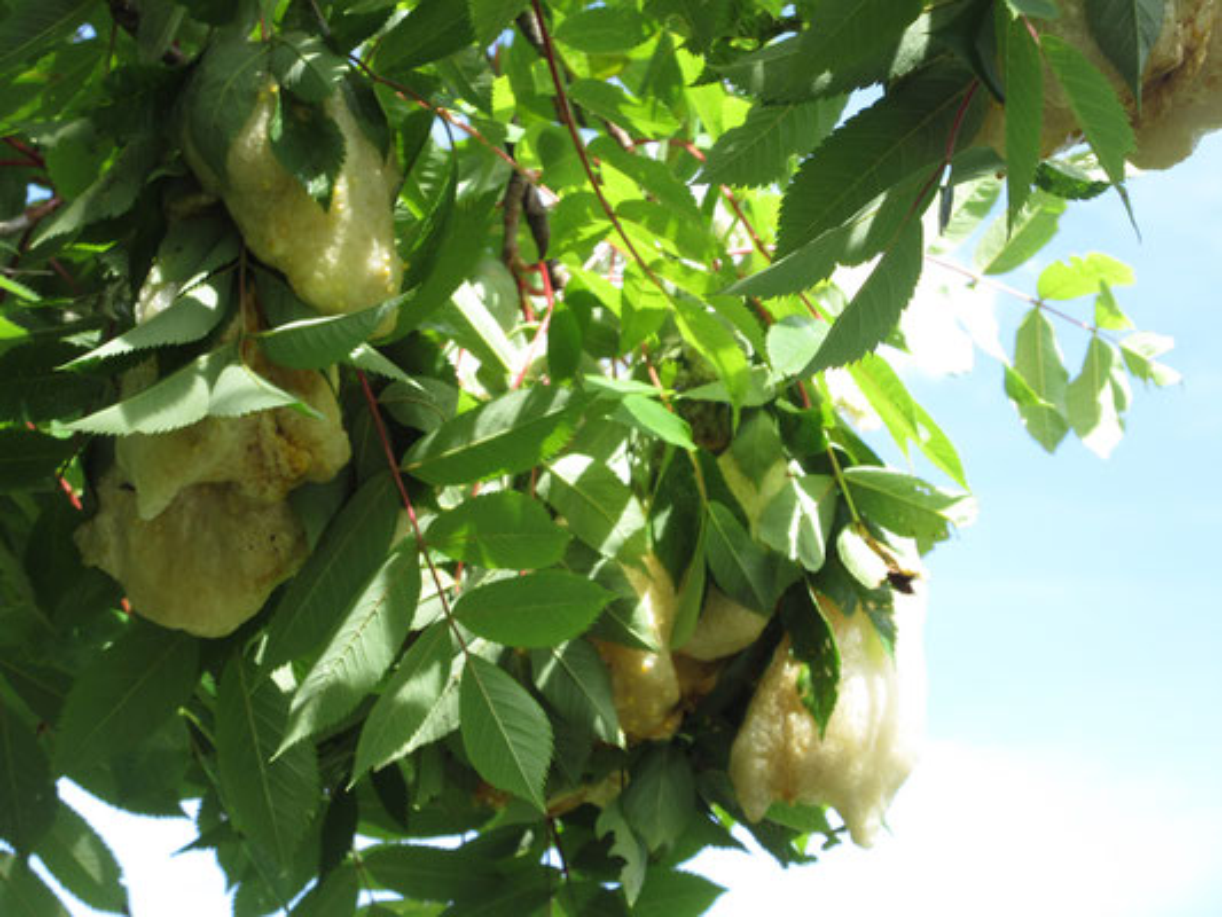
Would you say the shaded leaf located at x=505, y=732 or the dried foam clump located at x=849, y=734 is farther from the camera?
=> dried foam clump
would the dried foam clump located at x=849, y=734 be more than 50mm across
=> Yes
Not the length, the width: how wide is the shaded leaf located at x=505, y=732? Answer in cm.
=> 3.3
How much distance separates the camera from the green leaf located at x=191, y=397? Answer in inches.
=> 29.7
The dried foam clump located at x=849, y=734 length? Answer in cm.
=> 12.9
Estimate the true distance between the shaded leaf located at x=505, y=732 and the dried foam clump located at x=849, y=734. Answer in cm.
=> 21.7
